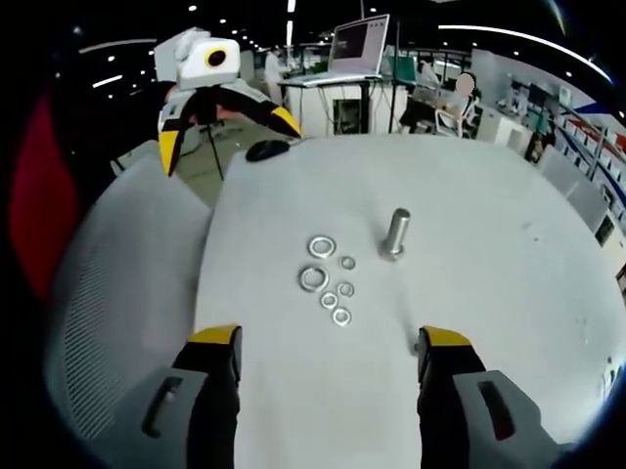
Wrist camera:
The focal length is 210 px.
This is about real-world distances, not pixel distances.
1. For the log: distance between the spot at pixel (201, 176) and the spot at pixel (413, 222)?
240.3 cm
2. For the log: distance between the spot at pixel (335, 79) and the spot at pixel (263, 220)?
46.0 cm
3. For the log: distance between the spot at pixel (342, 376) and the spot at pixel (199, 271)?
23.2 cm
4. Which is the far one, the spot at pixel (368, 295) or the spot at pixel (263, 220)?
the spot at pixel (263, 220)
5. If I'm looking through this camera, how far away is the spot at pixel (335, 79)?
45.4 cm
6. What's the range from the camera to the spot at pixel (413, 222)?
28.9 cm
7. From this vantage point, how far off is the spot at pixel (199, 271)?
25.7 cm
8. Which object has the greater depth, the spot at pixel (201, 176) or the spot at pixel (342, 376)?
the spot at pixel (201, 176)
